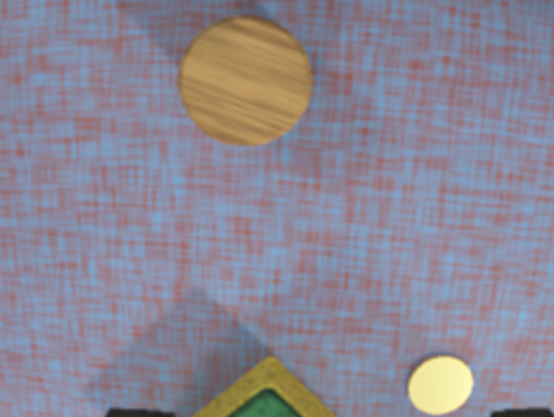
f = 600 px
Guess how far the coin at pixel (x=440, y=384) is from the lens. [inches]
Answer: 8.3 in.
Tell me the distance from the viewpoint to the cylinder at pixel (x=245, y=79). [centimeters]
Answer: 14.4 cm.
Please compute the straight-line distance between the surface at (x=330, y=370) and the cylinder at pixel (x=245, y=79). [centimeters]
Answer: 11.8 cm.
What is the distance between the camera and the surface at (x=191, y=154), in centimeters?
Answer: 19.8 cm.
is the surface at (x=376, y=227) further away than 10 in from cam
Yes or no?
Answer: No.
